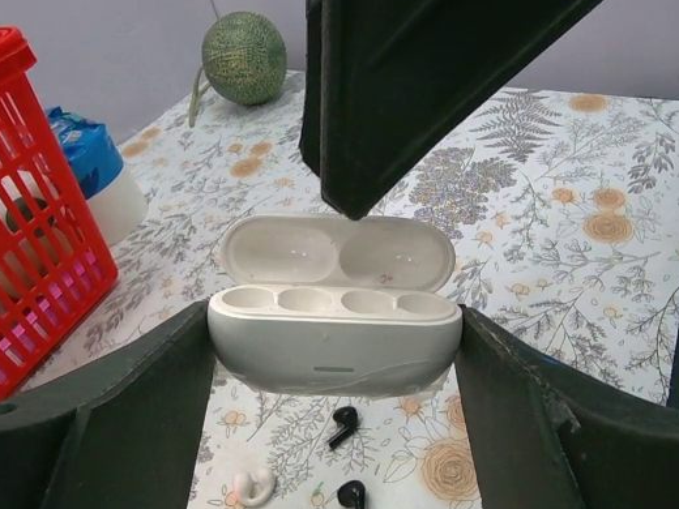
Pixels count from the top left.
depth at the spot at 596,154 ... 52.1 cm.
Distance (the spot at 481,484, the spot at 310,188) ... 47.4 cm.
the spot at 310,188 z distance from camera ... 57.3 cm.
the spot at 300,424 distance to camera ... 36.7 cm.
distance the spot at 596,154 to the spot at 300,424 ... 39.9 cm.
